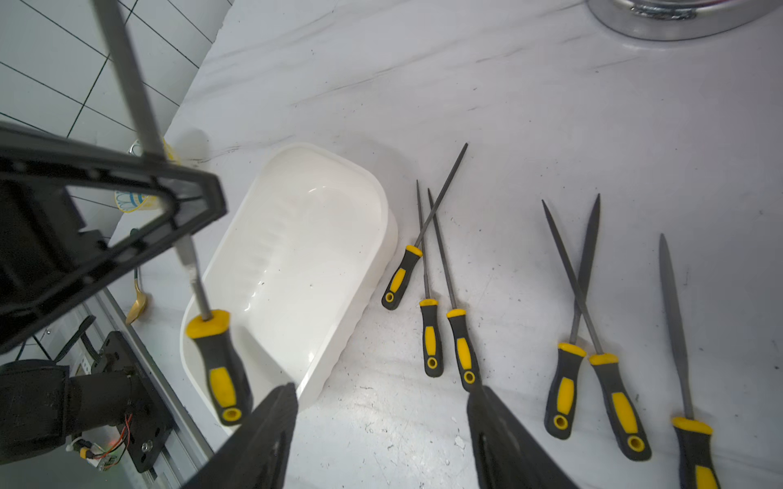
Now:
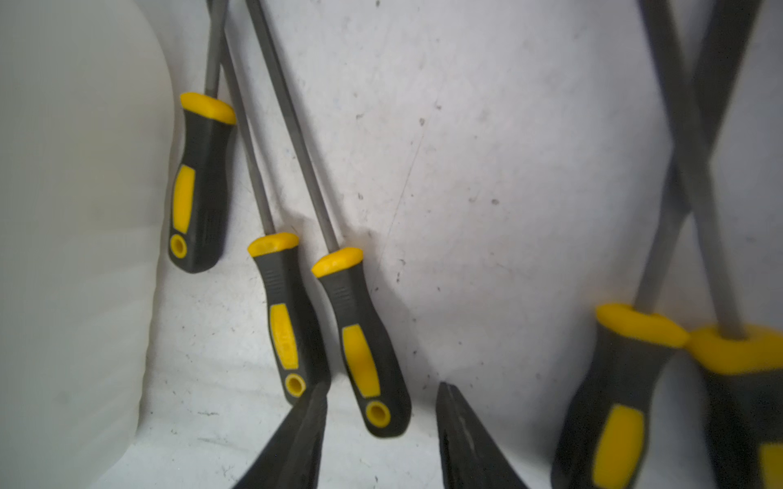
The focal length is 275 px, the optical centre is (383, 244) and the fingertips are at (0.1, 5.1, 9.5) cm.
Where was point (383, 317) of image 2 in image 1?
[471, 340]
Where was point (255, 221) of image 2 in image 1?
[417, 293]
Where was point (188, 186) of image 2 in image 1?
[401, 275]
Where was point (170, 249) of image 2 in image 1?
[384, 298]
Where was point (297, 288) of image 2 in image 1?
[435, 322]
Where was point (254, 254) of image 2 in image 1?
[421, 304]
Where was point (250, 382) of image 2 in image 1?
[396, 370]
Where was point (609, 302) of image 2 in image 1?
[561, 342]
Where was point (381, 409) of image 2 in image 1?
[471, 375]
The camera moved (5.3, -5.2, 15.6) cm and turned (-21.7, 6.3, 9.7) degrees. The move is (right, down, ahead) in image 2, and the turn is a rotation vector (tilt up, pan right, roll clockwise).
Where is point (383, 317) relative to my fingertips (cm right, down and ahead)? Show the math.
Same point in image 1: (471, 340)
Lens distortion: small, but non-square pixels can throw off triangulation
Estimated depth ≈ 10.0 cm
Right of the camera ≈ 0.0 cm
Down from the camera ≈ 2.5 cm
From the fingertips = (right, down, depth) - fingertips = (0.0, 2.5, 10.0) - (0.1, 5.1, 9.5) = (-0.1, -2.6, 0.5) cm
Between the fingers? no
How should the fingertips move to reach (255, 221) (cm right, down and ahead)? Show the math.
Same point in image 1: (417, 293)
Lens distortion: small
Without the rotation = (417, 293) rotated by (21.7, -6.3, -9.7) degrees = (385, 184)
Disparity in x = 385 - 255 = 130 px
Pixels from centre = 385 - 383 = 2 px
Depth = (focal length · move right - pixels from centre · move ahead) / disparity = (275 · 5.3 - 2 · 15.6) / 130 = (1457.5 - 31.2) / 130 = 1426.3 / 130 = 11.0 cm
Right of the camera = (x - centre x) · depth / focal length = (255 - 383) · 11.0 / 275 = -5.1 cm
Down from the camera = (y - centre y) · depth / focal length = (221 - 244) · 11.0 / 275 = -0.9 cm
From the fingertips = (right, down, depth) - fingertips = (-5.1, -0.9, 11.0) - (0.1, 5.1, 9.5) = (-5.2, -6.0, 1.5) cm
Between the fingers? no
